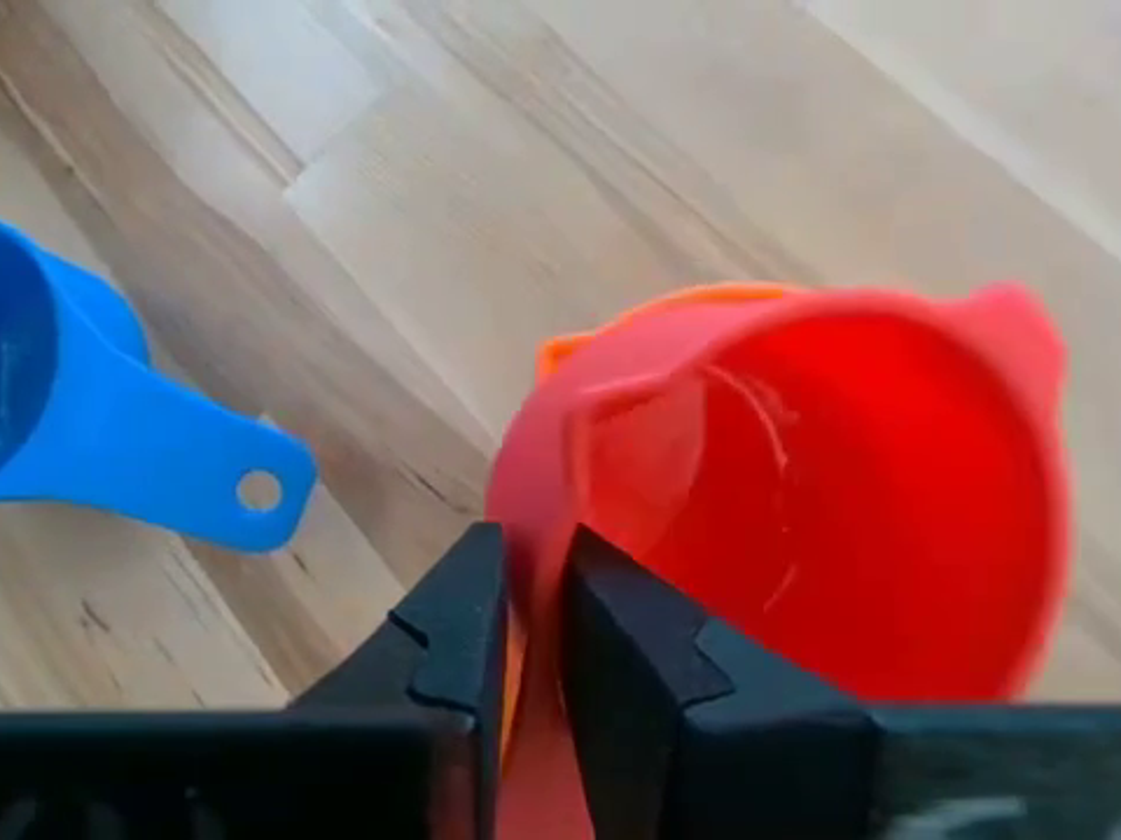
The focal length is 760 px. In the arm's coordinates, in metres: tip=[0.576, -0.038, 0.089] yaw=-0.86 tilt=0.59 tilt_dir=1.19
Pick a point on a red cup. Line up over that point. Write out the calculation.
Red cup: pixel (823, 500)
Spot straight below the gripper: (603, 549)
Gap right in the picture ≈ 0.045 m
Gap up in the picture ≈ 0.010 m
Picture right, in the arm's axes = (cos(yaw), sin(yaw)) = (cos(-0.86), sin(-0.86)) = (0.652, -0.758)
Picture up, in the arm's axes = (-sin(yaw), cos(yaw)) = (0.758, 0.652)
Move = gap right · picture right + gap up · picture up = 0.045 · (0.652, -0.758) + 0.010 · (0.758, 0.652) = (0.037, -0.028) m
Goal = tip + move = (0.576, -0.038) + (0.037, -0.028) = (0.613, -0.066) m
Length of the move = √(0.037² + (-0.028)²) = 0.046 m
Lined up before moving (within 0.02 m)? 0.046 ≥ 0.02, so no
